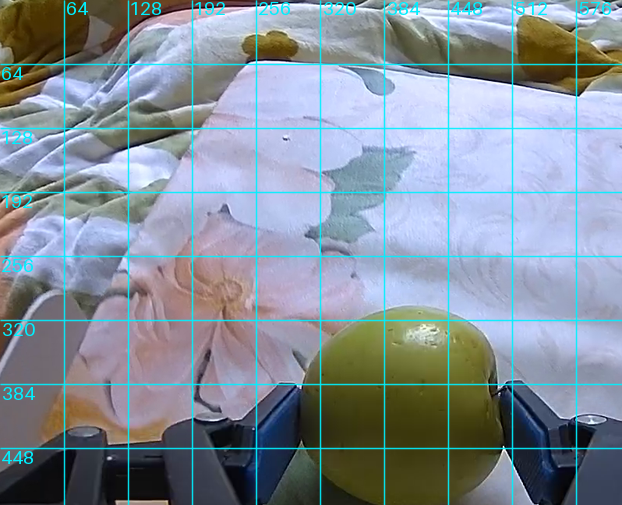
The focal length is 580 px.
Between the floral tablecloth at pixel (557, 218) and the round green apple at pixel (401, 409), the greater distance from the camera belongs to the floral tablecloth.
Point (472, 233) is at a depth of 0.225 m.
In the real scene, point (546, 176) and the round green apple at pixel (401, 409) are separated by 0.168 m, point to point.
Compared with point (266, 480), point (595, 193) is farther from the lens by 0.129 m.
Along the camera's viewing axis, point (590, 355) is 0.182 m out.
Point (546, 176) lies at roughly 0.248 m from the camera.
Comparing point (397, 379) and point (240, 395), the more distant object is point (240, 395).
